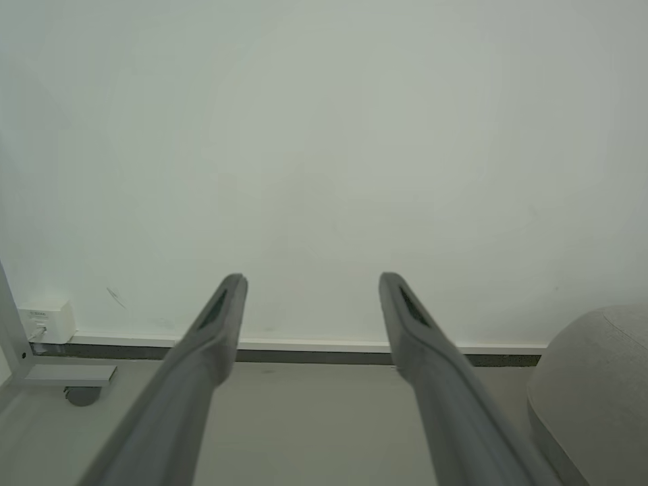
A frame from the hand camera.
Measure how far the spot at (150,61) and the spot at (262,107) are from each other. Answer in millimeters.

200 mm

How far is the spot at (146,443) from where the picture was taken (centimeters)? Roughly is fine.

5 cm

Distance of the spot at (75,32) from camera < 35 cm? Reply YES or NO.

NO

